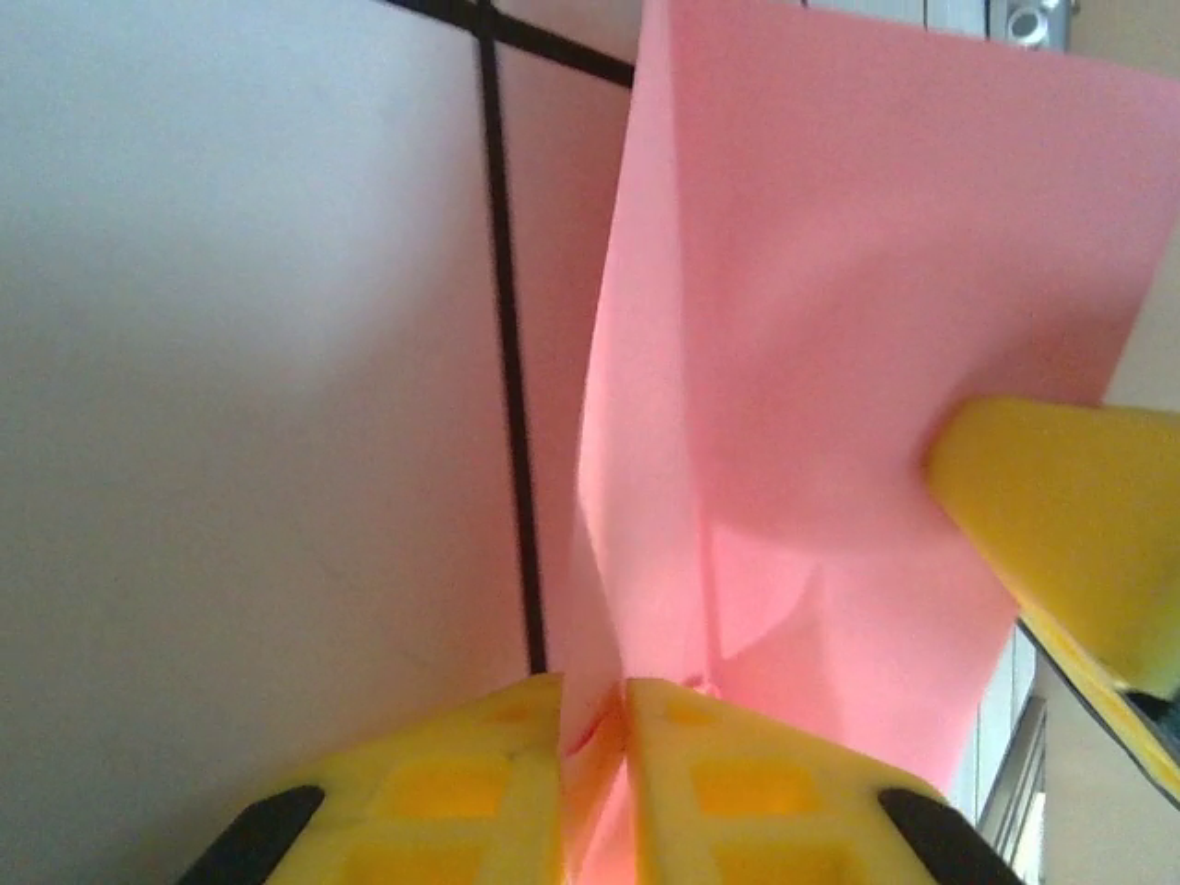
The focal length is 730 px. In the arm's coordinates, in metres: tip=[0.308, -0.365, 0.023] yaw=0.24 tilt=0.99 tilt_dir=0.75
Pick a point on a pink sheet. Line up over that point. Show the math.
Pink sheet: at (882, 222)
Going straight down, the gripper lands at: (597, 712)
Error right in the image ≈ 0.045 m
Error up in the image ≈ 0.068 m
Image right, in the arm's axes = (cos(yaw), sin(yaw)) = (cos(0.24), sin(0.24)) = (0.971, 0.238)
Image up, in the arm's axes = (-sin(yaw), cos(yaw)) = (-0.238, 0.971)
Move = error right × image right + error up × image up = 0.045 × (0.971, 0.238) + 0.068 × (-0.238, 0.971) = (0.028, 0.077) m
Goal = tip + move = (0.308, -0.365) + (0.028, 0.077) = (0.336, -0.288) m
Length of the move = √(0.028² + 0.077²) = 0.082 m
Lined up already (within 0.02 m)? 0.082 ≥ 0.02, so no
